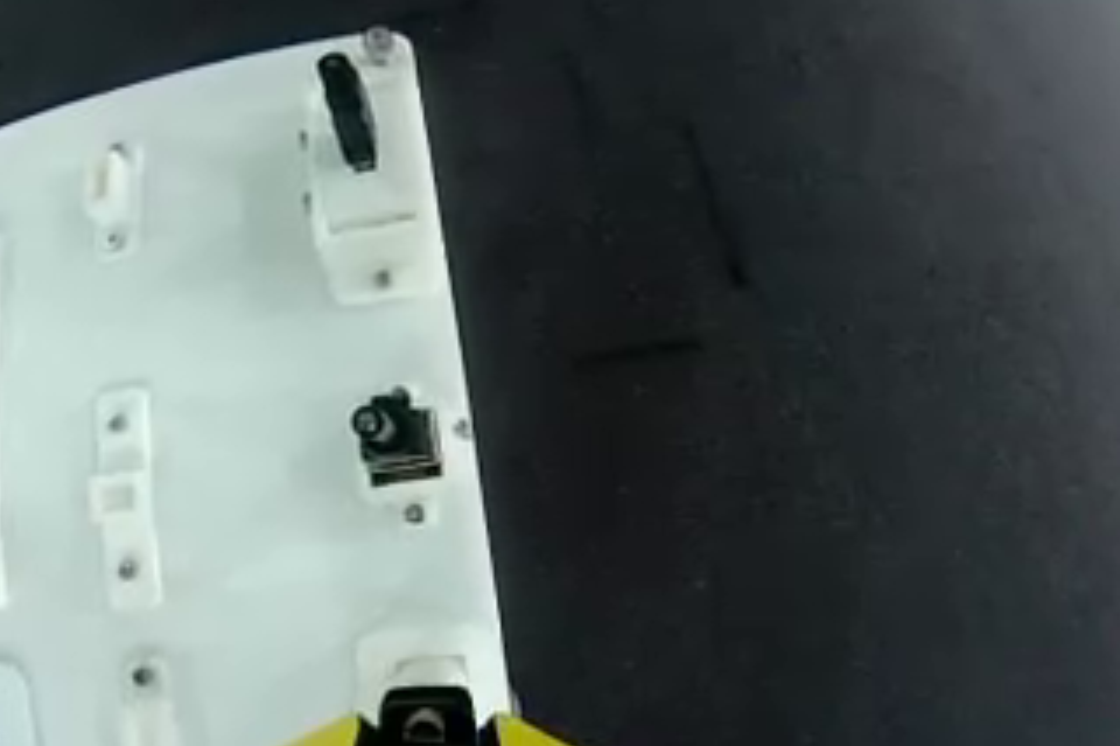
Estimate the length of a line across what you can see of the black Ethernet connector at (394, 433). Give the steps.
Physical span: about 2.1 cm
Opposite edges: (388, 392), (403, 482)
Span in the image = sqrt((403 - 388)^2 + (482 - 392)^2) = 91 px
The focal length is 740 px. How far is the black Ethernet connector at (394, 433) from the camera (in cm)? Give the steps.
Depth = focal length * physical span / span in the image = 740 * 2.1 / 91 = 17.1 cm
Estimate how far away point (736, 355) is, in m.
0.20
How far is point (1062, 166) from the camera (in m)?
0.21
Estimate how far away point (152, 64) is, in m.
0.22
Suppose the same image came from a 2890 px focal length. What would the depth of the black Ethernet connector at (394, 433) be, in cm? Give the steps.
Depth = focal length * physical span / span in the image = 2890 * 2.1 / 91 = 66.7 cm
